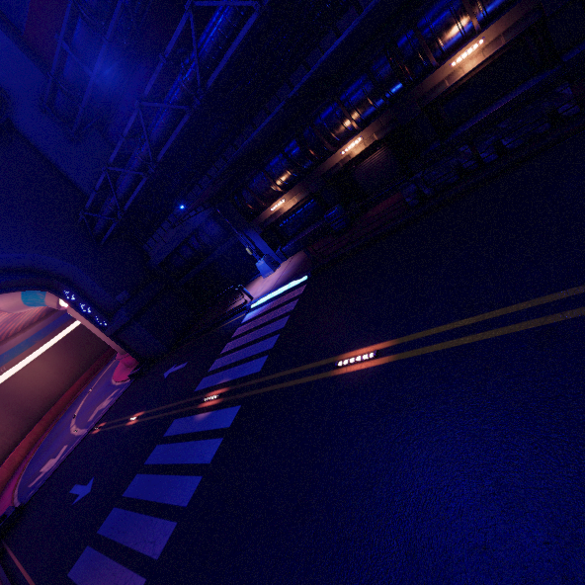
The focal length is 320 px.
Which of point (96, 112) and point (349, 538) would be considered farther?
point (96, 112)

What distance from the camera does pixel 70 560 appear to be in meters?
9.58

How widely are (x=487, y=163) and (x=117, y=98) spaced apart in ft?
75.8

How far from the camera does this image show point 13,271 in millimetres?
21311

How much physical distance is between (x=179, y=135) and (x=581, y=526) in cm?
1922

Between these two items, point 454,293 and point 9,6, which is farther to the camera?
point 9,6

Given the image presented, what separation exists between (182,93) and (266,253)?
29.7ft

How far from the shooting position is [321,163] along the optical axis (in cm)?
1539

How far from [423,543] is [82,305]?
2752cm

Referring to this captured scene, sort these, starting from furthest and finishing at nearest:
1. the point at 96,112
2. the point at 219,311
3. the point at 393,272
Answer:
the point at 96,112, the point at 219,311, the point at 393,272

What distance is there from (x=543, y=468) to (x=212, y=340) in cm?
1608

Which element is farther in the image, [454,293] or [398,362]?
[454,293]

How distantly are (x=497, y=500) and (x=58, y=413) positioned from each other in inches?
2108

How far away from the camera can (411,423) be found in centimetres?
512

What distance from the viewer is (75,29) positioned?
1797 centimetres

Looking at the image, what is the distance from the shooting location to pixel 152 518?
827cm

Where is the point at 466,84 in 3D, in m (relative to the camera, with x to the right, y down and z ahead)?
(6.70, -7.97, 12.10)

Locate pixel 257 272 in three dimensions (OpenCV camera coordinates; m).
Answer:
(-2.37, -1.38, 21.68)

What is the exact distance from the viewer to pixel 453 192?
1038 cm

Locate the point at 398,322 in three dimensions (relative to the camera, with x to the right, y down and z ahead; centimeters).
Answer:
(251, 71, 740)

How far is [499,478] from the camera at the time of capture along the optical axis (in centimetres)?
372

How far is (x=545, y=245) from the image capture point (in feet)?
19.9

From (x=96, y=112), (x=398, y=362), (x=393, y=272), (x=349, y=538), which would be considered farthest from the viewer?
(x=96, y=112)
